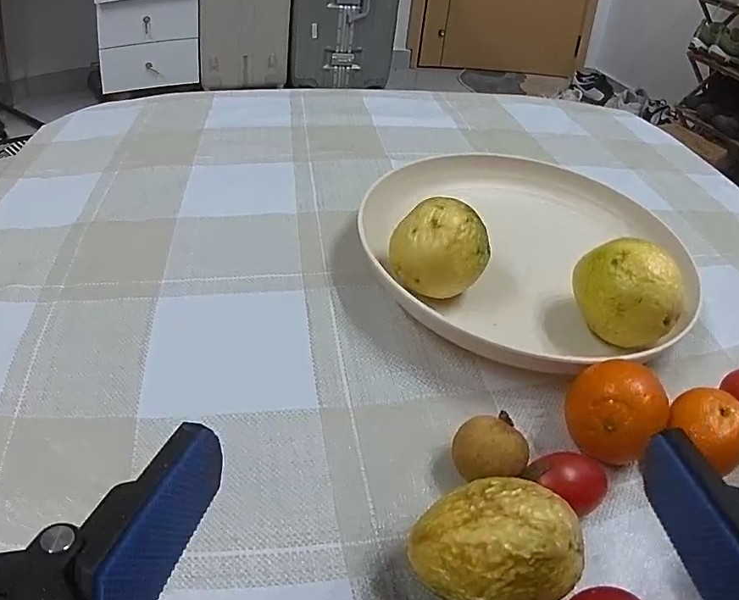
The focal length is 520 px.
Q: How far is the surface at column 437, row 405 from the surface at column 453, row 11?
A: approximately 2.713 meters
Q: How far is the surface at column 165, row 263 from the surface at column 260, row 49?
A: approximately 1.897 meters
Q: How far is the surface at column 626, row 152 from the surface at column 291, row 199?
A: approximately 0.405 meters
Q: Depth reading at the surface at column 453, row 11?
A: approximately 2.429 meters
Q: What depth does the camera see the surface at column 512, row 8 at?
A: approximately 2.447 meters
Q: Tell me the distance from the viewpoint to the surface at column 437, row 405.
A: approximately 0.257 meters
